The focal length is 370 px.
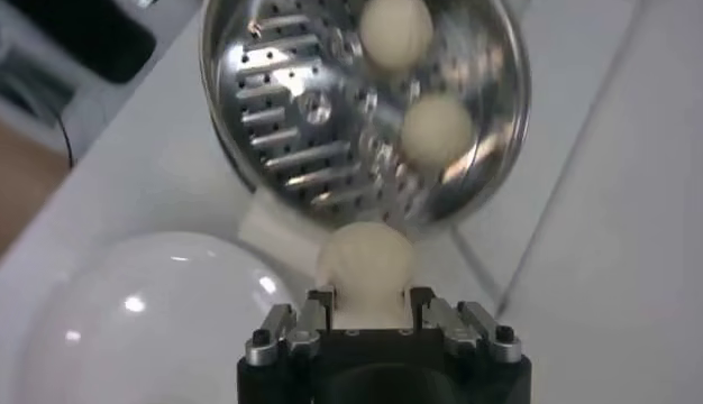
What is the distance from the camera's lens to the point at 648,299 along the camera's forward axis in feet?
1.798

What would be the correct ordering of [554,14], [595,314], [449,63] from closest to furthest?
[449,63] < [595,314] < [554,14]

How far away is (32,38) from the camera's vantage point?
29.71 inches

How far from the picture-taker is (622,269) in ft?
1.783

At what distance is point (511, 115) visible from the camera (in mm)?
333

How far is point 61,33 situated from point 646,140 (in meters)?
1.110

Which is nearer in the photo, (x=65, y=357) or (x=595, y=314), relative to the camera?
(x=65, y=357)

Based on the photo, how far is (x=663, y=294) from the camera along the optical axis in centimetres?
55.5

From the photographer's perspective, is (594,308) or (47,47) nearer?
(594,308)

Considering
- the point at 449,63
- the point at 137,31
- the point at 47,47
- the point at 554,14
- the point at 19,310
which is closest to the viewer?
the point at 449,63

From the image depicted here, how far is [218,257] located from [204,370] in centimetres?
13.6

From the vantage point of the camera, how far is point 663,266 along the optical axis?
1.844ft

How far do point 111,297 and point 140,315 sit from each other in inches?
1.50

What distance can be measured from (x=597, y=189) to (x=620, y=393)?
0.969 ft

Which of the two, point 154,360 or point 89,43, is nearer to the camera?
point 154,360

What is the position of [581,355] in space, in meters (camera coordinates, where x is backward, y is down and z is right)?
(-0.510, 0.216, 0.324)

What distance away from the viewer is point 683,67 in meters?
0.593

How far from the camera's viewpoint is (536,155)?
1.858 ft

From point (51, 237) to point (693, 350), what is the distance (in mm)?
905

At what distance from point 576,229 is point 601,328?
5.71 inches

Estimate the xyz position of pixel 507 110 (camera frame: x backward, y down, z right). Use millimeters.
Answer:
(-335, -83, 141)

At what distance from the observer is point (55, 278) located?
0.421 metres

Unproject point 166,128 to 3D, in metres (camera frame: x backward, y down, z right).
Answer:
(-0.465, -0.092, -0.232)
